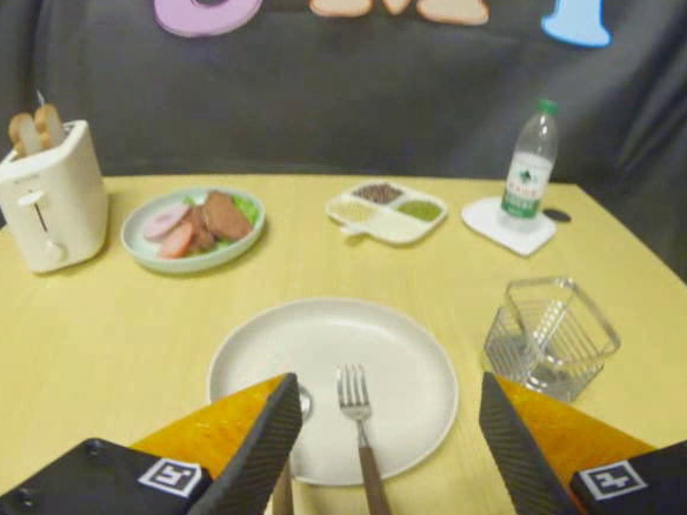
extra camera distance the point at (240, 8) compared to the point at (365, 382) (cm) ... 28.5
the point at (231, 129) depth estimate (cm) ... 78.5
lens-to-point at (215, 114) distance (cm) ... 75.8
